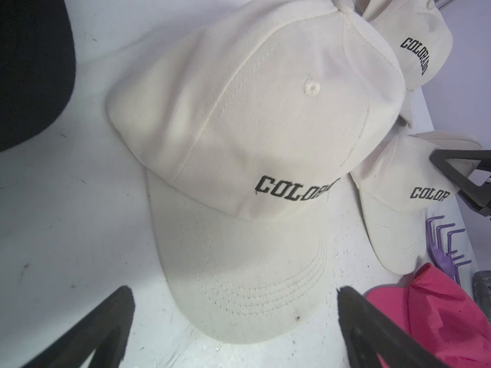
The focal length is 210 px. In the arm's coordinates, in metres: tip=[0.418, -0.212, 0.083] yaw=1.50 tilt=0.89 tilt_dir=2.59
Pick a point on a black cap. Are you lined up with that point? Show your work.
Black cap: pixel (10, 39)
Where the gripper would land if lowered vertically: (193, 280)
Gap right in the picture ≈ -0.109 m
Gap up in the picture ≈ 0.111 m
Picture right, in the arm's axes = (cos(yaw), sin(yaw)) = (cos(1.50), sin(1.50)) = (0.071, 0.997)
Picture up, in the arm's axes = (-sin(yaw), cos(yaw)) = (-0.997, 0.071)
Move = gap right × picture right + gap up × picture up = -0.109 × (0.071, 0.997) + 0.111 × (-0.997, 0.071) = (-0.118, -0.101) m
Target = tip + move = (0.418, -0.212) + (-0.118, -0.101) = (0.300, -0.313) m
Distance to move = √((-0.118)² + (-0.101)²) = 0.155 m
Lined up (within 0.02 m)? 0.155 ≥ 0.02, so no
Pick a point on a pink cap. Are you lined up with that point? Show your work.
Pink cap: pixel (431, 308)
Where the gripper would land if lowered vertically: (193, 280)
Gap right in the picture ≈ 0.291 m
Gap up in the picture ≈ -0.048 m
Picture right, in the arm's axes = (cos(yaw), sin(yaw)) = (cos(1.50), sin(1.50)) = (0.071, 0.997)
Picture up, in the arm's axes = (-sin(yaw), cos(yaw)) = (-0.997, 0.071)
Move = gap right × picture right + gap up × picture up = 0.291 × (0.071, 0.997) + (-0.048) × (-0.997, 0.071) = (0.069, 0.287) m
Target = tip + move = (0.418, -0.212) + (0.069, 0.287) = (0.487, 0.075) m
Distance to move = √(0.069² + 0.287²) = 0.295 m
Lined up (within 0.02 m)? 0.295 ≥ 0.02, so no
